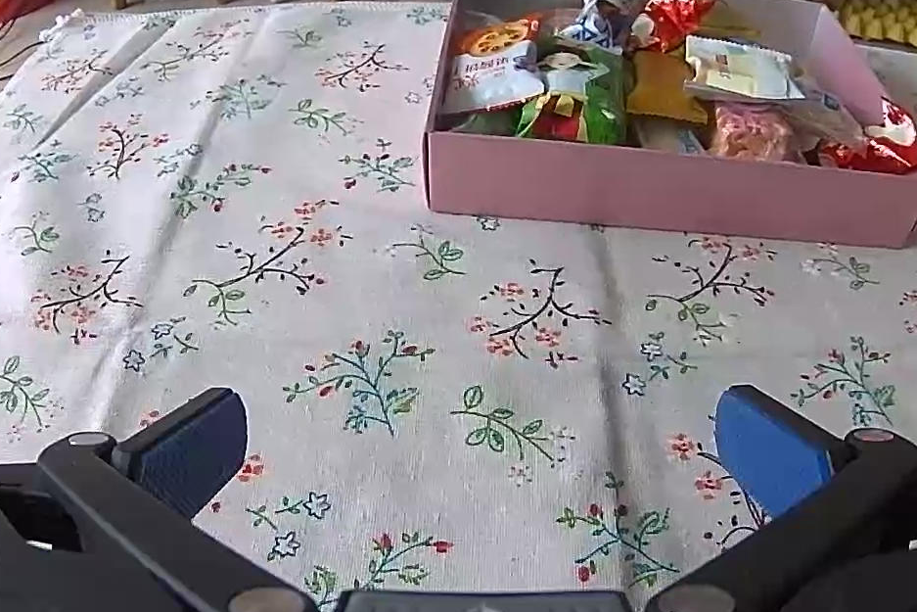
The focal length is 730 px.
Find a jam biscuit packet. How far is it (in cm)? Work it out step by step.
Pixel: (494, 59)
Edge pixels: (449, 71), (535, 60)
Span in the image = sqrt((535 - 449)^2 + (71 - 60)^2) = 87 px
True span ≈ 4.4 cm
Distance from the camera = focal length * true span / span in the image = 730 * 4.4 / 87 = 36.9 cm
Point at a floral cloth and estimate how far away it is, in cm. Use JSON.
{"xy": [184, 205], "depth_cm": 33.9}
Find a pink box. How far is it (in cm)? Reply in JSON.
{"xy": [516, 178], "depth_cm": 32.3}
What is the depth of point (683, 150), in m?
0.341
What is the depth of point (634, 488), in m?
0.238
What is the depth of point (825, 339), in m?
0.290
